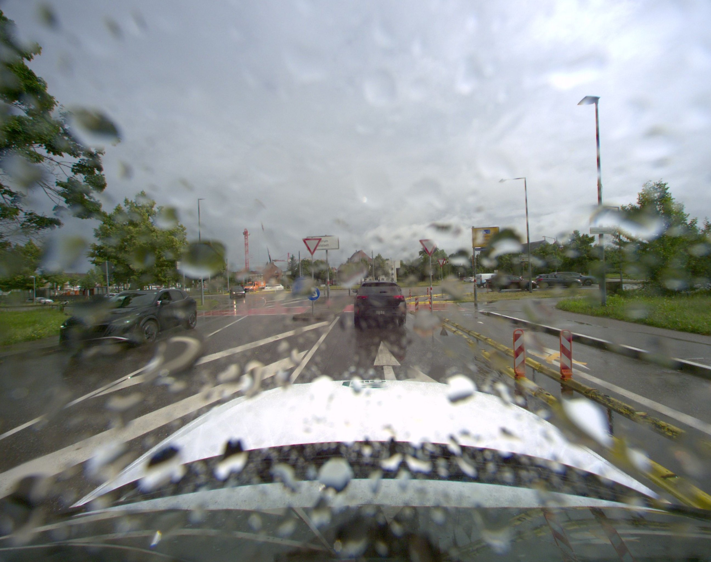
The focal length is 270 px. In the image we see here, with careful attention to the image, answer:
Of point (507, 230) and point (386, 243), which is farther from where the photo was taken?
point (507, 230)

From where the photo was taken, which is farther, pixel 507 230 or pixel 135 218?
pixel 135 218

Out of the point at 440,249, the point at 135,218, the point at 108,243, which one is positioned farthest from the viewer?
the point at 135,218

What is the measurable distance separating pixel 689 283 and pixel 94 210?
30.0m

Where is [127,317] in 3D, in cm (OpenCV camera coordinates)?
(-661, 107, 753)

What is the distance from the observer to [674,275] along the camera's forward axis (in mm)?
12613

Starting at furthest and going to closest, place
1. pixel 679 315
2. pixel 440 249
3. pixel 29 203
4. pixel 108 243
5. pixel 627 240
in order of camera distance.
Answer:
pixel 108 243
pixel 627 240
pixel 29 203
pixel 440 249
pixel 679 315

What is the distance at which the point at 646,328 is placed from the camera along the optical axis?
6604mm

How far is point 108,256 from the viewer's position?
29058 mm

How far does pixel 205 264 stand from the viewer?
261ft

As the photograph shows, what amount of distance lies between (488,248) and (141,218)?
3627 cm

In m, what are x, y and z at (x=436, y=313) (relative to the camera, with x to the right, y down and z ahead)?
(3.37, 1.48, 11.76)

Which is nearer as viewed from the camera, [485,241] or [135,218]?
[485,241]

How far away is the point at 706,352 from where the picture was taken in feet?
15.4

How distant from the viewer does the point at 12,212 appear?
11469 millimetres

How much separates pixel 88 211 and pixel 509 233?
22.6 metres

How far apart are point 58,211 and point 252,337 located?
50.8 feet

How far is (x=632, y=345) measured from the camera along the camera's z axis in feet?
17.8

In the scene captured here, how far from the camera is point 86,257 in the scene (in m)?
28.1

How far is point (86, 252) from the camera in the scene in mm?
28005

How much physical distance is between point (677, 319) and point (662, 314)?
70cm

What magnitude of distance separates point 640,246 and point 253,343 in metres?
18.6

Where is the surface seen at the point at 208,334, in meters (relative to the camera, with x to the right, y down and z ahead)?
(-4.94, 1.78, 8.62)
